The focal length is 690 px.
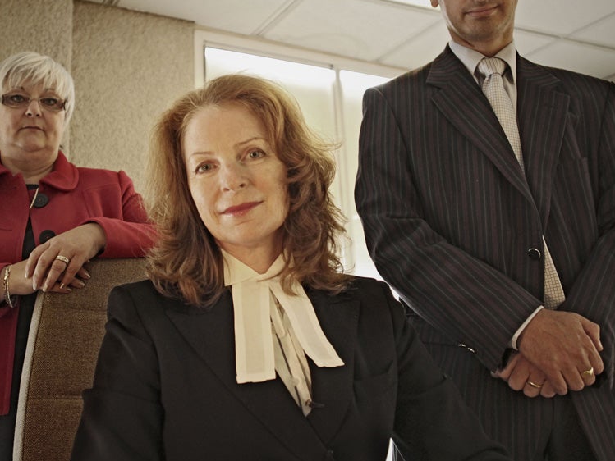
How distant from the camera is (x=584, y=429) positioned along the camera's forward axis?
1.23 metres

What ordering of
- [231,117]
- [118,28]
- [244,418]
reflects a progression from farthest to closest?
[118,28], [231,117], [244,418]

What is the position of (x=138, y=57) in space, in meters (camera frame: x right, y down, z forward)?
(-0.91, -0.93, 3.66)

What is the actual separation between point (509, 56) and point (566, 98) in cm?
16

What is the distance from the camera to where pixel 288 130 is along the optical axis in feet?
4.10

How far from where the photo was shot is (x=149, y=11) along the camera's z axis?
369 centimetres

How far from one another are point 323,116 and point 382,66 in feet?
1.82

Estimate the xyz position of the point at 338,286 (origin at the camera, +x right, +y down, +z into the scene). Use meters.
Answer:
(0.05, 0.10, 1.19)

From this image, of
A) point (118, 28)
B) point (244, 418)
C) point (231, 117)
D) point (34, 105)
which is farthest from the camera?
point (118, 28)

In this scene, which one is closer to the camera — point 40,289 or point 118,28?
point 40,289

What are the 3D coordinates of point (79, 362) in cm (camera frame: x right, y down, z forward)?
(-37, 21, 111)

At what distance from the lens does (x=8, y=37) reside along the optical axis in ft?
10.4

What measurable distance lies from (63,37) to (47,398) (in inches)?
104

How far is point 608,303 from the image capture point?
1266mm

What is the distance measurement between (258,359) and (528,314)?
0.50 metres

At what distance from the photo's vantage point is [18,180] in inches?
66.8

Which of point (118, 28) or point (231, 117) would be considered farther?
point (118, 28)

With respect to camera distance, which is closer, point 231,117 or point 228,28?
point 231,117

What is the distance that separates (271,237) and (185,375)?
1.05 feet

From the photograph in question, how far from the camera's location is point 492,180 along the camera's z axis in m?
1.37

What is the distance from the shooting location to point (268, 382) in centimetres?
101

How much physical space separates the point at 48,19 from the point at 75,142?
597 mm

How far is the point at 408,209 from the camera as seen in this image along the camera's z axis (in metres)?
1.37
